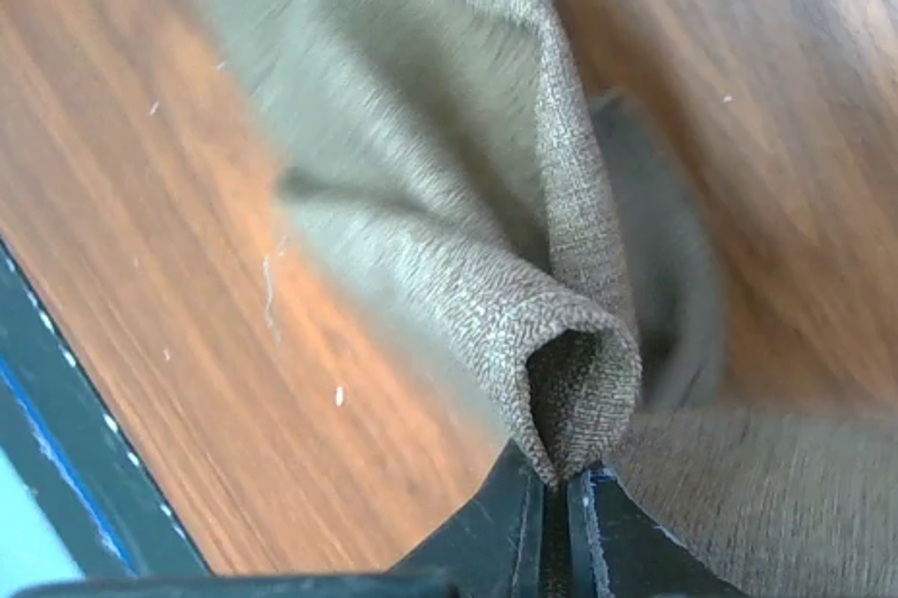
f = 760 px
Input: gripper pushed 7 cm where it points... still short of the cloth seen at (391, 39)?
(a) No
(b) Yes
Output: b
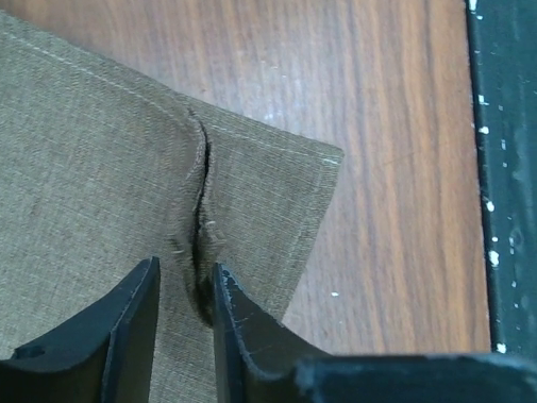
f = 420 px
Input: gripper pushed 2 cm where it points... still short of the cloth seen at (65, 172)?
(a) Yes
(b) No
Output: a
